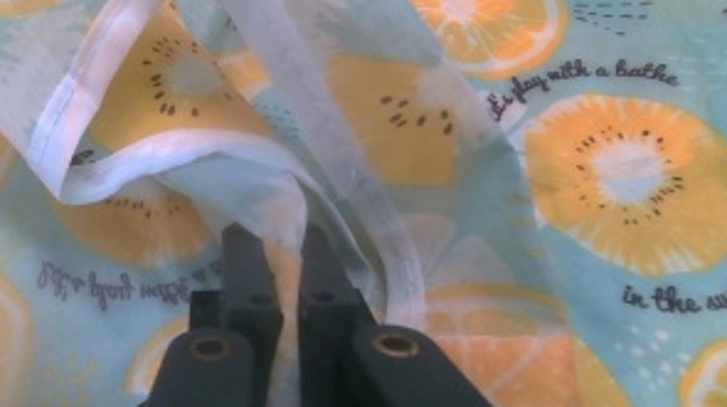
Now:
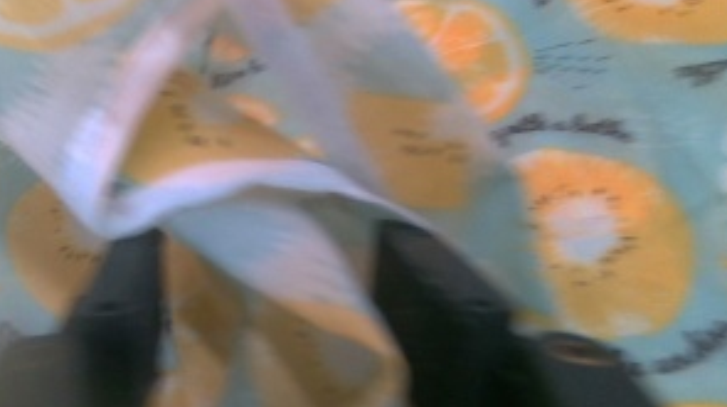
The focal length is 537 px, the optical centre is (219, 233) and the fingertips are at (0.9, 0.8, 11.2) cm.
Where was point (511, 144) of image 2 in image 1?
[551, 90]
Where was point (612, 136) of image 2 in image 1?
[658, 80]
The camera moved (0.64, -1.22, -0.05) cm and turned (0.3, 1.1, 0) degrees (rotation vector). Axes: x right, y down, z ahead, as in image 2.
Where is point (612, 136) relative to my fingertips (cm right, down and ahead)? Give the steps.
Match in image 1: (658, 80)
Lens distortion: small
With the camera's turn undone = (658, 80) rotated by (-0.3, -1.1, 0) degrees = (640, 85)
Parallax in y = 85 − 136 = -51 px
Pixels from centre = 85 − 233 = -148 px
Depth = (focal length × move down − pixels from centre × move ahead) / parallax = (537 × (-1.22) − (-148) × (-0.05)) / (-51) = (-655.14 − 7.4) / (-51) = -662.54 / (-51) = 13.0 cm
Right of the camera = (x − centre x) × depth / focal length = (612 − 219) × 13.0 / 537 = 9.5 cm
Down from the camera = (y − centre y) × depth / focal length = (136 − 233) × 13.0 / 537 = -2.3 cm
From the fingertips = (right, down, depth) − fingertips = (9.5, -2.3, 13.0) − (0.9, 0.8, 11.2) = (8.6, -3.1, 1.8) cm
Would the fingertips close on that exact spot? no
